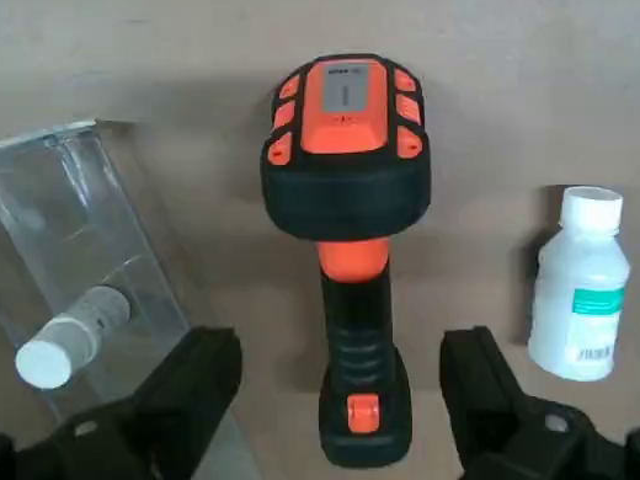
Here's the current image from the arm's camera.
1. Figure out whether the barcode scanner seen at column 348, row 196 or the white bottle seen at column 579, row 284 is nearer the camera.
barcode scanner
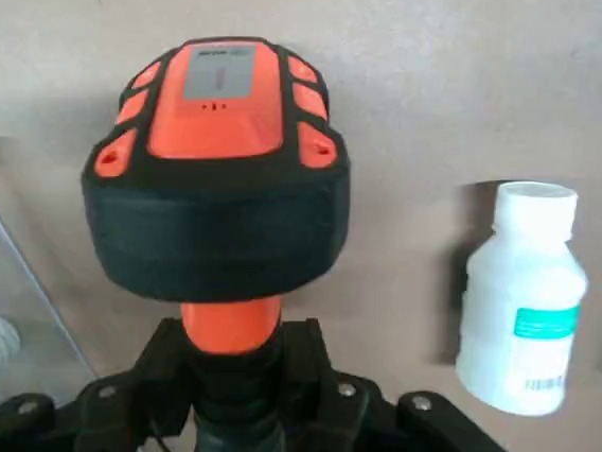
2. Figure out whether the white bottle seen at column 523, row 302 or the barcode scanner seen at column 232, row 163 is nearer the camera.
barcode scanner
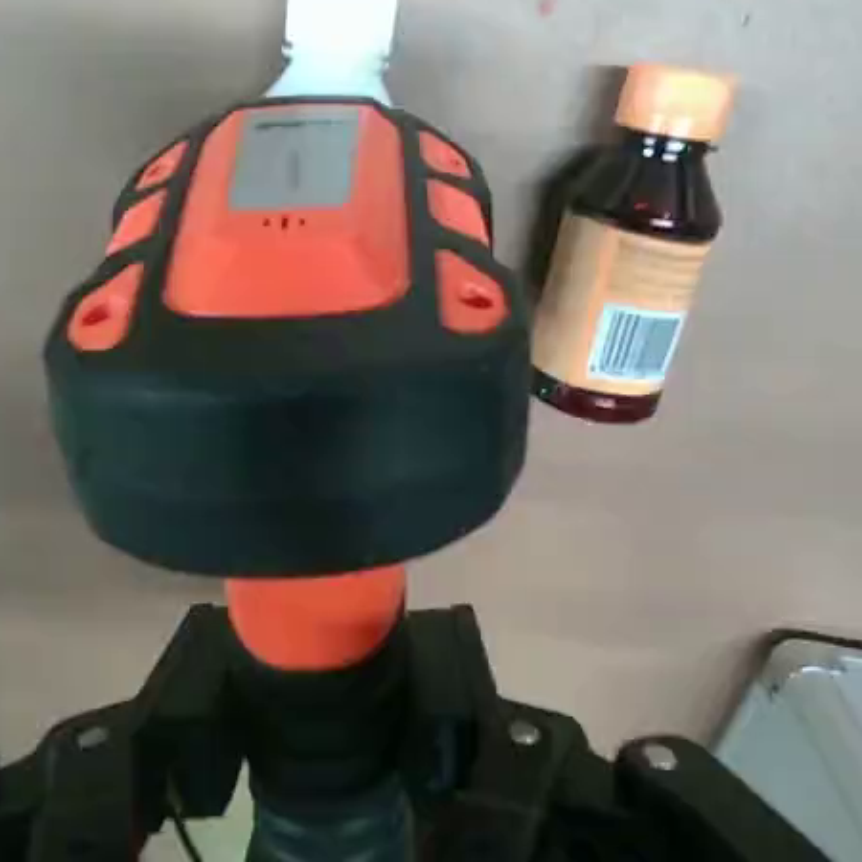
3. Figure out whether the barcode scanner seen at column 288, row 326 or the brown bottle seen at column 627, row 278 is nearer the camera.
barcode scanner
